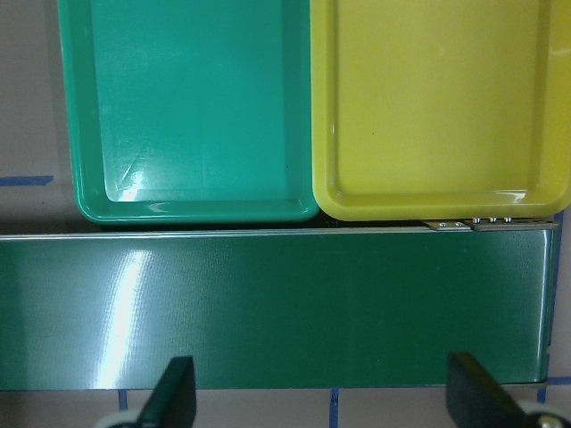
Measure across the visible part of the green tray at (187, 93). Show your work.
Actual span ≈ 23.8 cm
Opposite edges: (68, 112), (310, 109)
Span in pixels = sqrt((310 - 68)^2 + (112 - 109)^2) = 242 px
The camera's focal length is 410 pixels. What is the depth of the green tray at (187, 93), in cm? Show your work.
Depth = focal length * actual span / span in pixels = 410 * 23.8 / 242 = 40.3 cm
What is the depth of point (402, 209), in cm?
41.1
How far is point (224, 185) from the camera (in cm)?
43.9
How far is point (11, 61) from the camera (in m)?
0.423
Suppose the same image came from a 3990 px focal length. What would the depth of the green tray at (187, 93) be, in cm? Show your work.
Depth = focal length * actual span / span in pixels = 3990 * 23.8 / 242 = 392.4 cm
